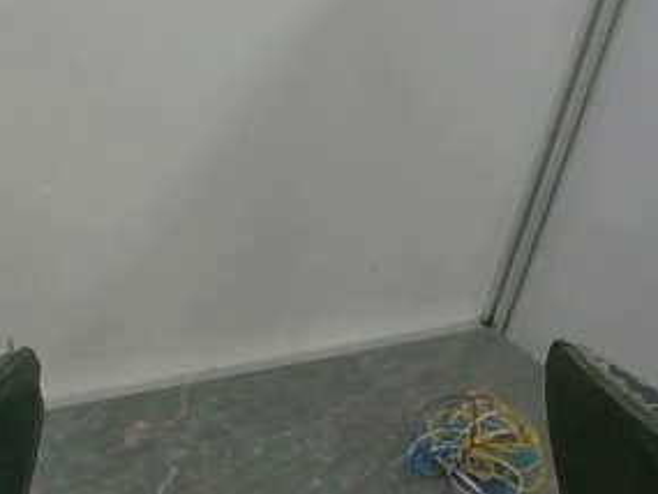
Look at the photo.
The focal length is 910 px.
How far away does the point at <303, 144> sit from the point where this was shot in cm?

85.2 cm.

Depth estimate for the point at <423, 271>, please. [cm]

103.7 cm.

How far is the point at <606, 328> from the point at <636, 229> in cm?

11.9 cm.

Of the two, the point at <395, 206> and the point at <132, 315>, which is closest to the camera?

The point at <132, 315>.

